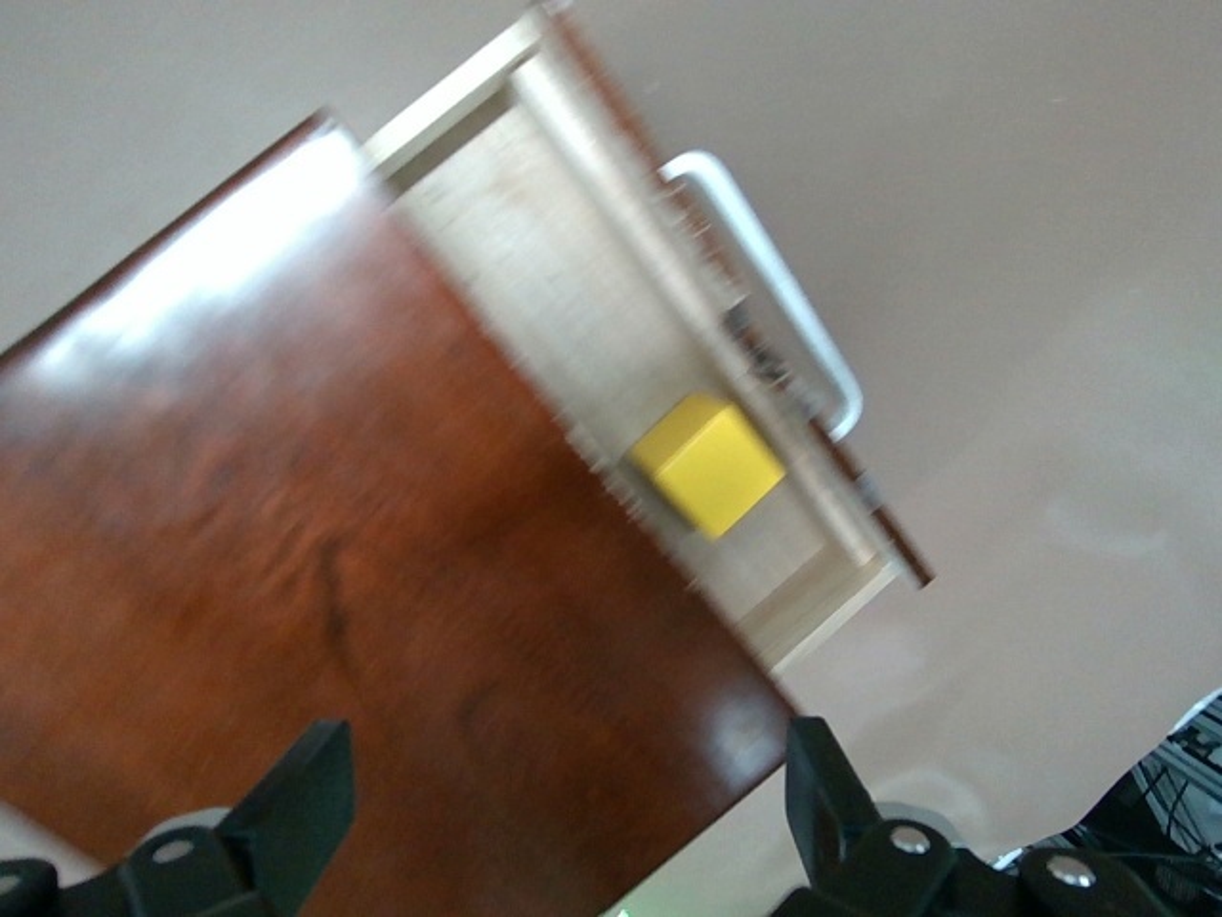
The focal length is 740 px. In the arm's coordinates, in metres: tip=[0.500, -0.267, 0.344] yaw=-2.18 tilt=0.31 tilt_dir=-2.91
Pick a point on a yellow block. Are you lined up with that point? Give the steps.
Yellow block: pixel (701, 453)
Spot straight below the gripper: (507, 522)
Gap right in the image ≈ 0.097 m
Gap up in the image ≈ 0.009 m
Image right, in the arm's axes = (cos(yaw), sin(yaw)) = (cos(-2.18), sin(-2.18)) = (-0.572, -0.820)
Image up, in the arm's axes = (-sin(yaw), cos(yaw)) = (0.820, -0.572)
Move = gap right · image right + gap up · image up = 0.097 · (-0.572, -0.820) + 0.009 · (0.820, -0.572) = (-0.048, -0.085) m
New position = tip + move = (0.500, -0.267) + (-0.048, -0.085) = (0.452, -0.352) m
Length of the move = √((-0.048)² + (-0.085)²) = 0.098 m
Lined up (within 0.02 m)? 0.098 ≥ 0.02, so no
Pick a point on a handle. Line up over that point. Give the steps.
Handle: pixel (816, 339)
Spot straight below the gripper: (507, 522)
Gap right in the image ≈ 0.171 m
Gap up in the image ≈ 0.057 m
Image right, in the arm's axes = (cos(yaw), sin(yaw)) = (cos(-2.18), sin(-2.18)) = (-0.572, -0.820)
Image up, in the arm's axes = (-sin(yaw), cos(yaw)) = (0.820, -0.572)
Move = gap right · image right + gap up · image up = 0.171 · (-0.572, -0.820) + 0.057 · (0.820, -0.572) = (-0.051, -0.173) m
New position = tip + move = (0.500, -0.267) + (-0.051, -0.173) = (0.449, -0.440) m
Length of the move = √((-0.051)² + (-0.173)²) = 0.180 m
Lined up before moving (within 0.02 m)? 0.180 ≥ 0.02, so no
